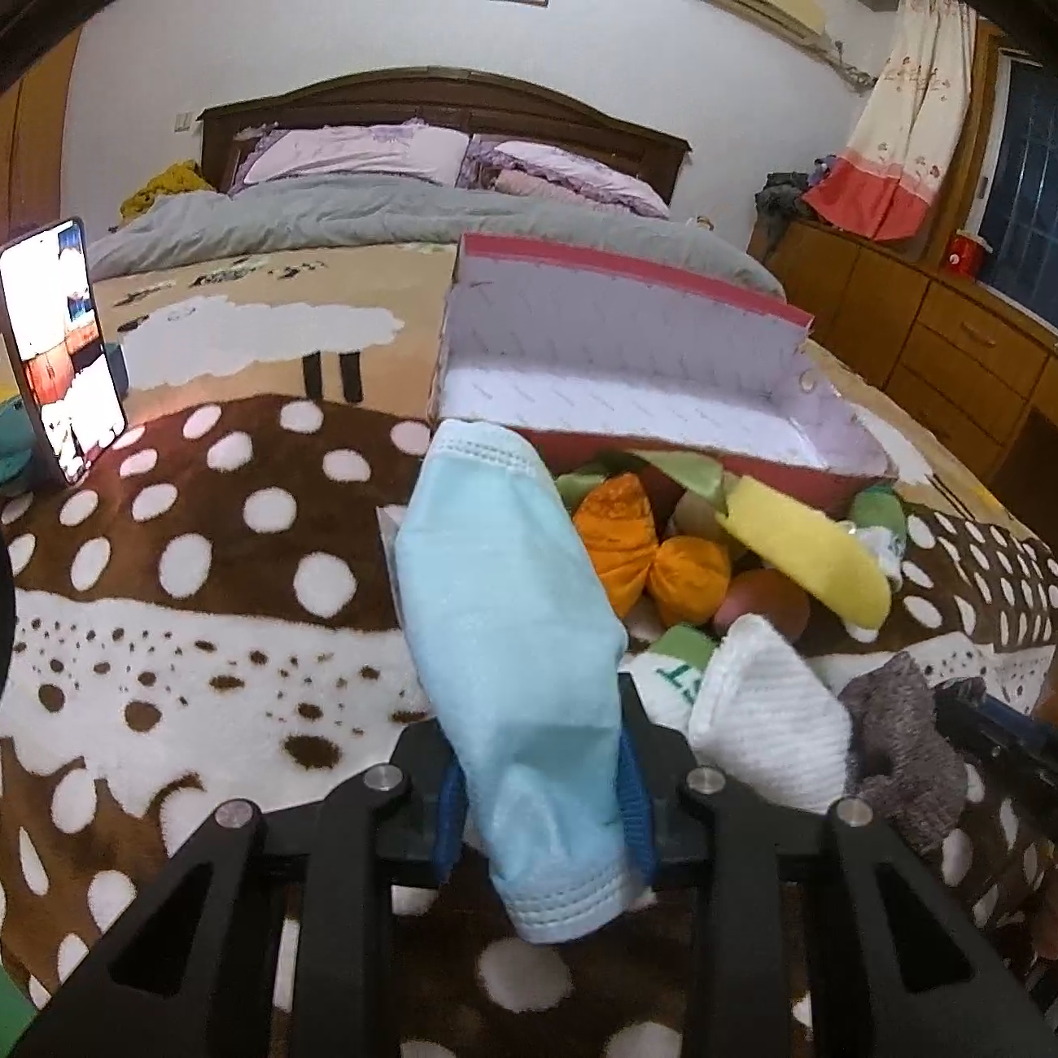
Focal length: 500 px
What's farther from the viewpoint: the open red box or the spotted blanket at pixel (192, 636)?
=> open red box
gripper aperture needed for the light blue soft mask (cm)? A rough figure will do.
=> 4
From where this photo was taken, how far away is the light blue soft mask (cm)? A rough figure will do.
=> 9
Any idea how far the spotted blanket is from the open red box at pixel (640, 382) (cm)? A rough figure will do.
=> 33
